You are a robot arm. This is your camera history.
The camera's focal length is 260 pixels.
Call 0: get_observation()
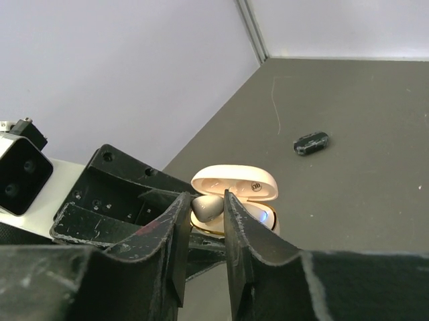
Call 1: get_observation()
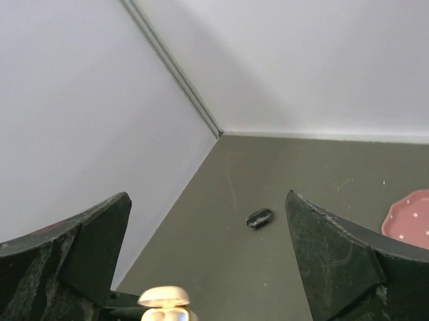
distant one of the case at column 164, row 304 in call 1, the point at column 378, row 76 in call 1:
point at column 378, row 76 in call 1
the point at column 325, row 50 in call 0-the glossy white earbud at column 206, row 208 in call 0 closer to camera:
glossy white earbud at column 206, row 208 in call 0
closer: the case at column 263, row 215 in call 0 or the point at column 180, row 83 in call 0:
case at column 263, row 215 in call 0
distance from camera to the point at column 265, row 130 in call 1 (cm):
88.1
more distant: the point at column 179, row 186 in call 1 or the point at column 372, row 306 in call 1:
point at column 179, row 186 in call 1
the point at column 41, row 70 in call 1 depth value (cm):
60.9
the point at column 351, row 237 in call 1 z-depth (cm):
8.4
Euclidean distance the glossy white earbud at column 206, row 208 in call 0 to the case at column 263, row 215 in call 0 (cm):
3.3
